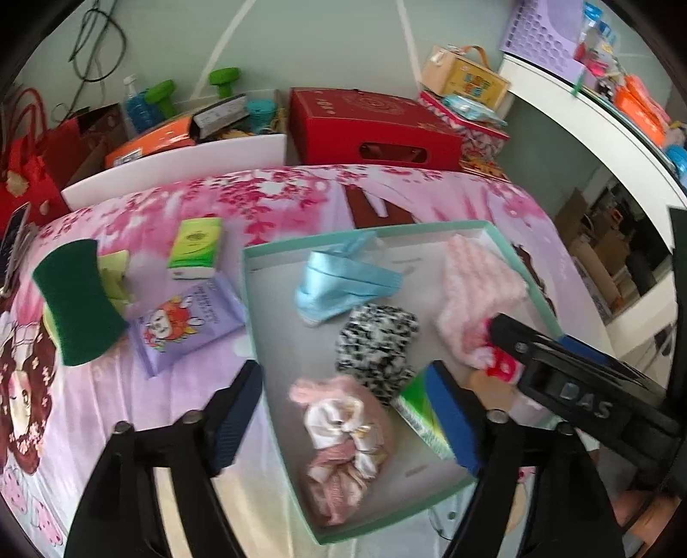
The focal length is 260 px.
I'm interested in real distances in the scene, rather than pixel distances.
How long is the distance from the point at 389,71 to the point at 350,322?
660 millimetres

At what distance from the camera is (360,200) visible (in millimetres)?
307

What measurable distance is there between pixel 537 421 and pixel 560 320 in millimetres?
144

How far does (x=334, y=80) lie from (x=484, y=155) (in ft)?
1.38

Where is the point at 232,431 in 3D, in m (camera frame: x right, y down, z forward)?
(-0.036, 0.045, 0.073)

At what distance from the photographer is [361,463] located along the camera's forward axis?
0.14 meters

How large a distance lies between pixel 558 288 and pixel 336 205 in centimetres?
32.7

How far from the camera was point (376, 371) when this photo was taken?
161mm

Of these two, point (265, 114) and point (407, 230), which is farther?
point (265, 114)

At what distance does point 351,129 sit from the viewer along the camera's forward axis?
0.38 meters

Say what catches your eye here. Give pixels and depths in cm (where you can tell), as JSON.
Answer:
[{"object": "purple wipes pack", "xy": [185, 322], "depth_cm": 17.7}, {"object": "teal-rimmed box", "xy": [249, 274]}, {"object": "leopard scrunchie", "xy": [378, 338], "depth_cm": 16.6}, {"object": "blue face mask", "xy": [338, 283], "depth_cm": 16.8}, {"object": "fluffy pink cloth", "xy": [480, 292], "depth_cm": 21.0}, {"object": "red gift box", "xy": [369, 128], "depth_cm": 38.5}]

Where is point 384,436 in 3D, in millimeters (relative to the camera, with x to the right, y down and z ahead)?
(27, 91, 152)

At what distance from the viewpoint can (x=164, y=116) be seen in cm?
38.7

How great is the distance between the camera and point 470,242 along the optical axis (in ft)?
0.90

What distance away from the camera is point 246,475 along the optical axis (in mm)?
142

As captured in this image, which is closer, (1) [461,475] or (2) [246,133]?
(1) [461,475]

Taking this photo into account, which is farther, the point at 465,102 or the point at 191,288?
the point at 465,102

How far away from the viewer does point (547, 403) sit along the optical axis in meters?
0.07
